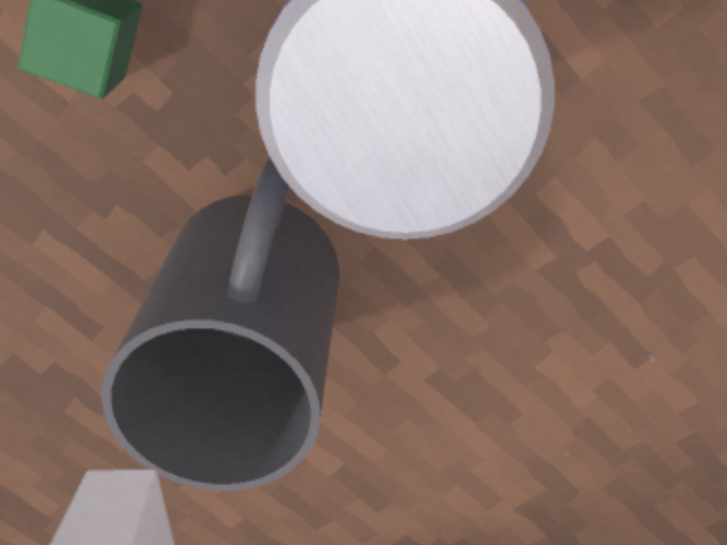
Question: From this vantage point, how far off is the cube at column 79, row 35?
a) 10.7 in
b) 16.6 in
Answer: a

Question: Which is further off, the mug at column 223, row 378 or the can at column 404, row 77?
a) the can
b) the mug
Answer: b

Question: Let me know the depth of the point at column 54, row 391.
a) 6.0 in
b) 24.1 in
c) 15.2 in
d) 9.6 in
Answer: c

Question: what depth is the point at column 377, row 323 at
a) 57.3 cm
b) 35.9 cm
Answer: b

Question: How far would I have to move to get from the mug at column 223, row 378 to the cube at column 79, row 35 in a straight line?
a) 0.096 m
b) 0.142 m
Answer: b

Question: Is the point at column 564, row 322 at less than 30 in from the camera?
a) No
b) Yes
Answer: b

